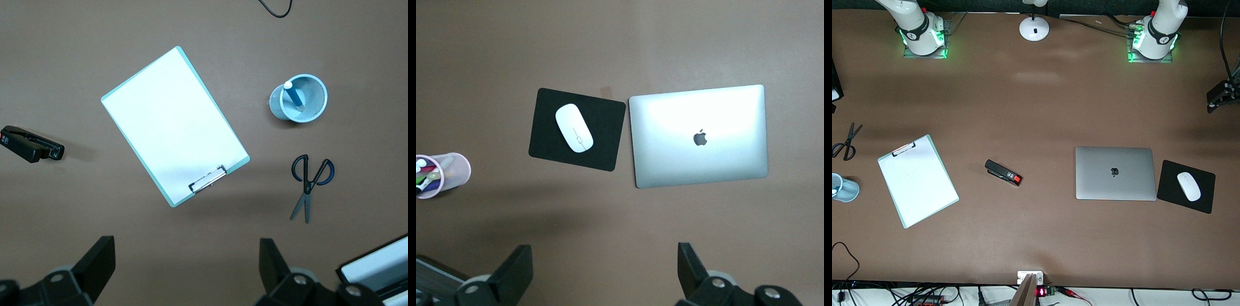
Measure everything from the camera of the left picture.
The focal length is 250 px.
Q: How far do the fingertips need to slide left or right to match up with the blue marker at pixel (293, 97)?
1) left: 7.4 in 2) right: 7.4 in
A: 2) right: 7.4 in
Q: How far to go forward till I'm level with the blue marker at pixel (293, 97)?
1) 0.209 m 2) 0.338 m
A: 2) 0.338 m
